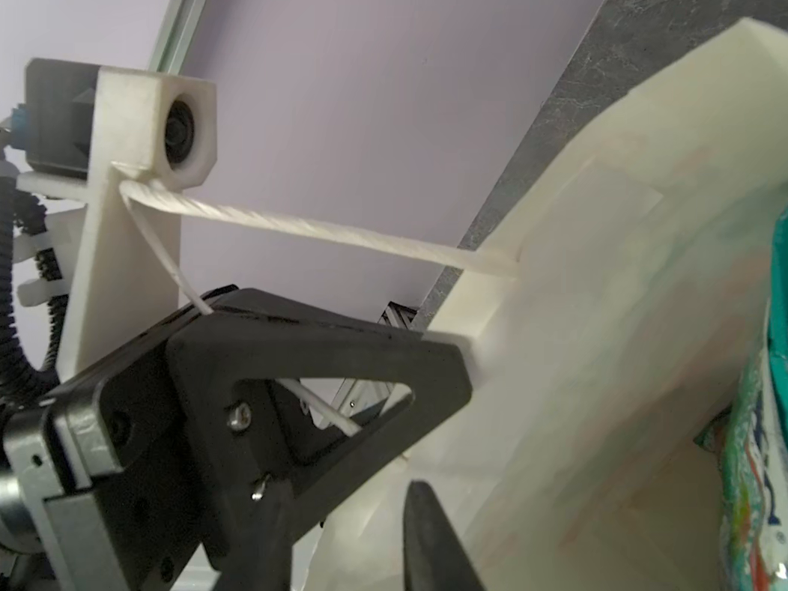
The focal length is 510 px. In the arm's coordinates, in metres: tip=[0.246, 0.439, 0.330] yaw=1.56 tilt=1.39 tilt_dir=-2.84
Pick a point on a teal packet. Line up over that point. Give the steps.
Teal packet: pixel (780, 502)
Going straight down, the gripper lands at: (732, 575)
Offset right in the picture ≈ 0.026 m
Offset up in the picture ≈ 0.009 m
Picture right, in the arm's axes = (cos(yaw), sin(yaw)) = (cos(1.56), sin(1.56)) = (0.011, 1.000)
Picture up, in the arm's axes = (-sin(yaw), cos(yaw)) = (-1.000, 0.011)
Move = offset right · picture right + offset up · picture up = 0.026 · (0.011, 1.000) + 0.009 · (-1.000, 0.011) = (-0.009, 0.026) m
New position = tip + move = (0.246, 0.439) + (-0.009, 0.026) = (0.237, 0.465) m
Length of the move = √((-0.009)² + 0.026²) = 0.028 m
Already lined up (within 0.02 m)? 0.028 ≥ 0.02, so no
